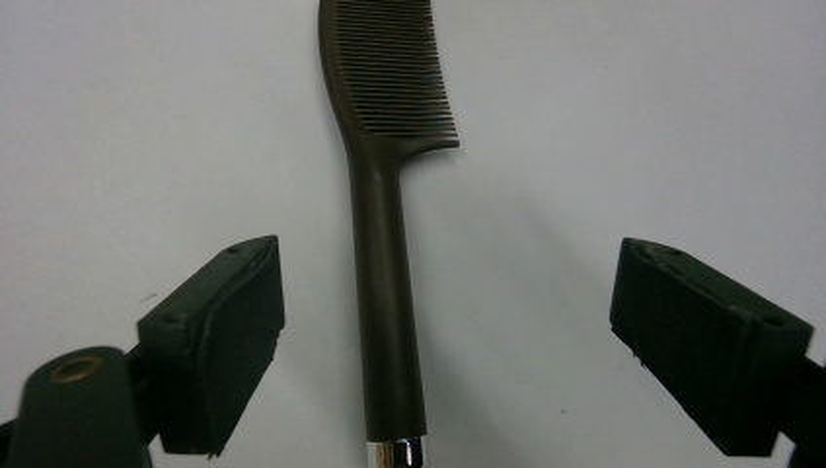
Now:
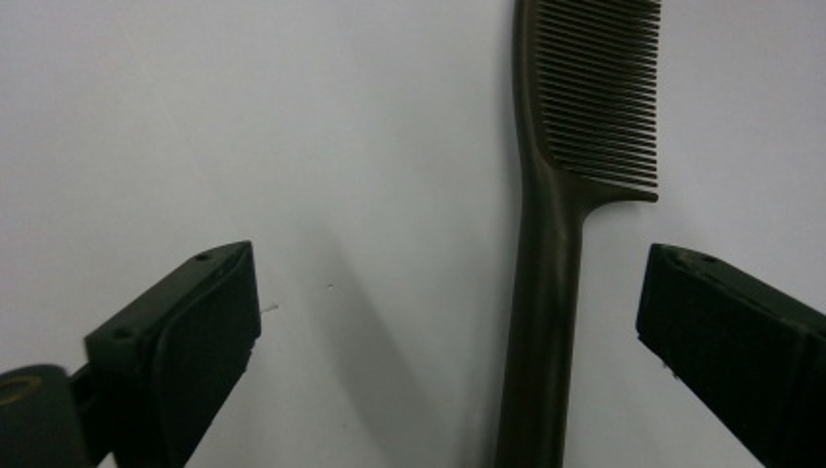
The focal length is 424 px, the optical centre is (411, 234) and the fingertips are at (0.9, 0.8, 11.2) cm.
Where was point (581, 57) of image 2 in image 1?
[373, 49]
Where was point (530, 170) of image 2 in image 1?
[348, 138]
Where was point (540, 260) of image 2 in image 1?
[368, 211]
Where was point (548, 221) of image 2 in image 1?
[369, 176]
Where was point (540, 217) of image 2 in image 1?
[363, 176]
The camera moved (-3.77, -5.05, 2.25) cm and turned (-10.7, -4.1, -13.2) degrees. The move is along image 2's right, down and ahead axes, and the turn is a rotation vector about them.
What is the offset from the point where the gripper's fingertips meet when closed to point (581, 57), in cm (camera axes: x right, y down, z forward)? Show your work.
In image 1: (373, 49)
Lens distortion: small
Corrected for the turn = (373, 49) rotated by (10.7, 4.1, 13.2) degrees = (458, -55)
Shift in x = 458 − 581 = -123 px
Pixels from centre = 458 − 411 = 47 px
Depth = (focal length × move right − pixels from centre × move ahead) / shift = (424 × (-3.77) − 47 × 2.25) / (-123) = (-1598.48 − 105.75) / (-123) = -1704.23 / (-123) = 13.9 cm
Right of the camera = (x − centre x) × depth / focal length = (581 − 411) × 13.9 / 424 = 5.6 cm
Down from the camera = (y − centre y) × depth / focal length = (57 − 234) × 13.9 / 424 = -5.8 cm
From the fingertips = (right, down, depth) − fingertips = (5.6, -5.8, 13.9) − (0.9, 0.8, 11.2) = (4.7, -6.6, 2.7) cm
Between the fingers? no
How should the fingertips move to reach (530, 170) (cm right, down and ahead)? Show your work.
In image 1: (348, 138)
Lens distortion: small
Corrected for the turn = (348, 138) rotated by (10.7, 4.1, 13.2) degrees = (410, 42)
Shift in y = 42 − 170 = -128 px
Pixels from centre = 42 − 234 = -192 px
Depth = (focal length × move down − pixels from centre × move ahead) / shift = (424 × (-5.05) − (-192) × 2.25) / (-128) = (-2141.2 − (-432)) / (-128) = -1709.2 / (-128) = 13.4 cm
Right of the camera = (x − centre x) × depth / focal length = (530 − 411) × 13.4 / 424 = 3.8 cm
Down from the camera = (y − centre y) × depth / focal length = (170 − 234) × 13.4 / 424 = -2.0 cm
From the fingertips = (right, down, depth) − fingertips = (3.8, -2.0, 13.4) − (0.9, 0.8, 11.2) = (2.9, -2.8, 2.2) cm
Between the fingers? no
